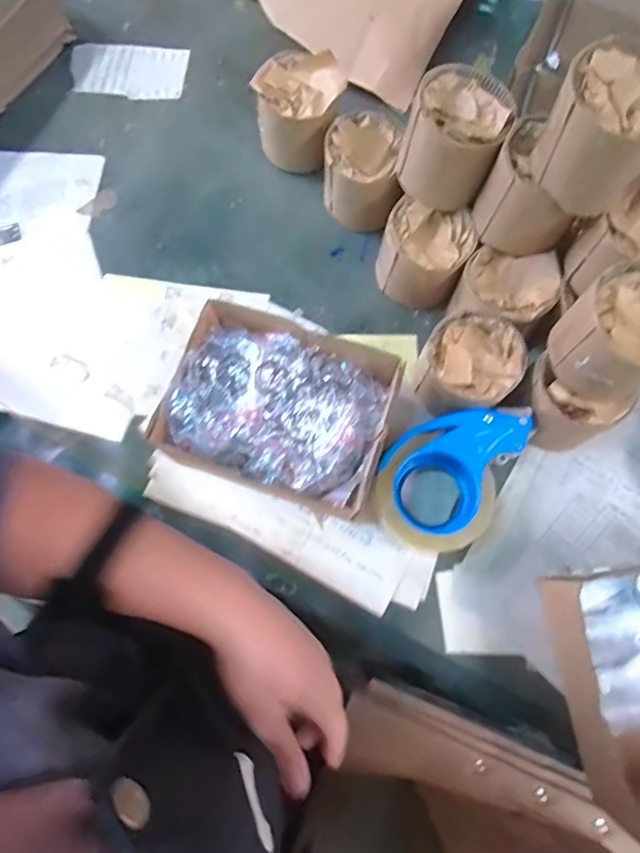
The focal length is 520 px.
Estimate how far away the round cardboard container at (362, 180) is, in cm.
58.4
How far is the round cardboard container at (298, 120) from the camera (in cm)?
60.2
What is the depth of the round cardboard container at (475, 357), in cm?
52.1
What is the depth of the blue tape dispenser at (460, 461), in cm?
50.7
